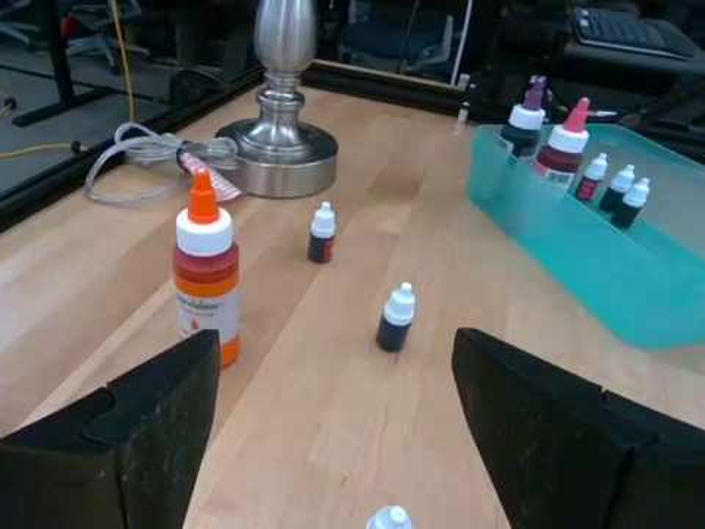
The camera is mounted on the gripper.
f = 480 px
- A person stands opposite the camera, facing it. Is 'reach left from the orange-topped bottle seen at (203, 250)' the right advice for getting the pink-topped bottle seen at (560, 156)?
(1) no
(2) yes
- (2)
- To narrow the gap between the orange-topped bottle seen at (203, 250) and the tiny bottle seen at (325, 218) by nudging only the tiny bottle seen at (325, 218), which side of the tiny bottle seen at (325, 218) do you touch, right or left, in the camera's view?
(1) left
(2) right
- (2)
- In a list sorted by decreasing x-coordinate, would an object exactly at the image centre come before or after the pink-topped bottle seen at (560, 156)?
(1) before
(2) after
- (2)
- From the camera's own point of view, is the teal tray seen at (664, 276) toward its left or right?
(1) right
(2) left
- (1)
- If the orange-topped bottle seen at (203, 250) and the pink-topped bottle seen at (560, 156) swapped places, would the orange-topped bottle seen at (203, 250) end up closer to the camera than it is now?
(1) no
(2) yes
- (1)
